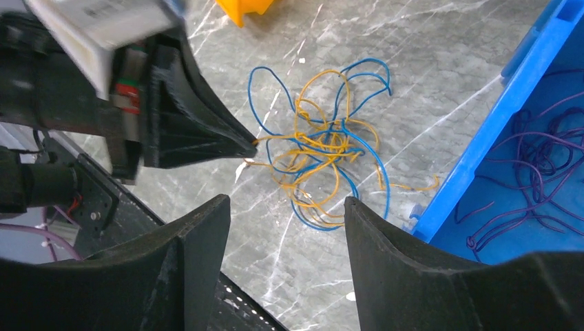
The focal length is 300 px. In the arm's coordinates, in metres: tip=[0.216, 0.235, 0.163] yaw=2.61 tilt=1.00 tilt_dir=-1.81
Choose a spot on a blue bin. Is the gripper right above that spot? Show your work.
Blue bin: at (550, 49)
Going straight down, the gripper lands at: (358, 193)
Error right in the image: about 0.121 m
Error up in the image: about 0.072 m
Image right, in the arm's axes = (cos(yaw), sin(yaw)) = (cos(2.61), sin(2.61)) = (-0.862, 0.507)
Image up, in the arm's axes = (-sin(yaw), cos(yaw)) = (-0.507, -0.862)
Move = error right * image right + error up * image up = 0.121 * (-0.862, 0.507) + 0.072 * (-0.507, -0.862) = (-0.141, -0.001) m
Goal = tip + move = (0.216, 0.235) + (-0.141, -0.001) = (0.075, 0.234) m
Length of the move = sqrt((-0.141)^2 + (-0.001)^2) = 0.141 m
Lined up (within 0.02 m)? 0.141 >= 0.02, so no
